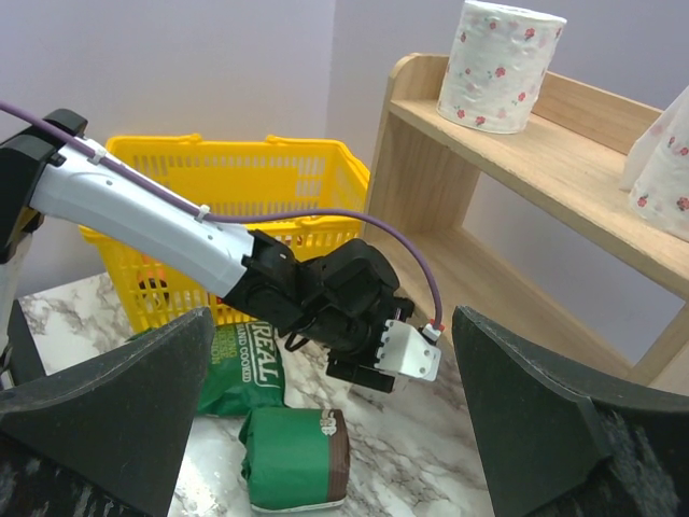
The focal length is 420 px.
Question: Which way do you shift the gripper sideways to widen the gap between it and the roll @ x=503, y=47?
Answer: left

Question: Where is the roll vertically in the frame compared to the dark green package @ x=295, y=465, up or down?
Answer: up

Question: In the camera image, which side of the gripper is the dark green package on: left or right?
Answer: left

